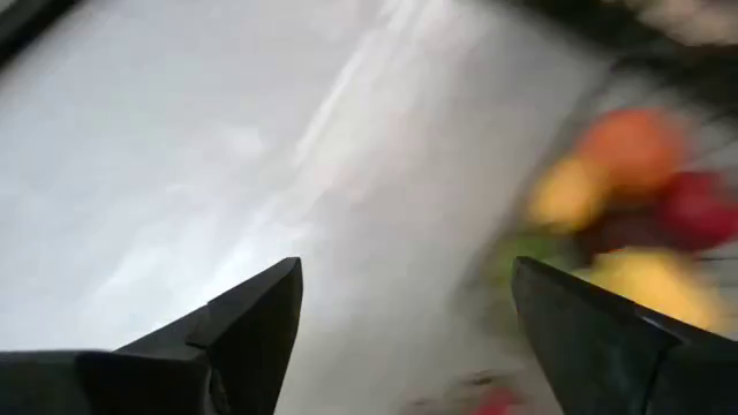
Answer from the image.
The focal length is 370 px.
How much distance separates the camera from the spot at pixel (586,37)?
38.8 centimetres
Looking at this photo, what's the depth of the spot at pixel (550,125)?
35.2 centimetres
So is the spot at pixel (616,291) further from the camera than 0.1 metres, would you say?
yes
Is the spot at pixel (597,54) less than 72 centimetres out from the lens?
yes
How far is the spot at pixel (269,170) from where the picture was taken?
29.2 centimetres
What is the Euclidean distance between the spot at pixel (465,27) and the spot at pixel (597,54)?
14.6 centimetres
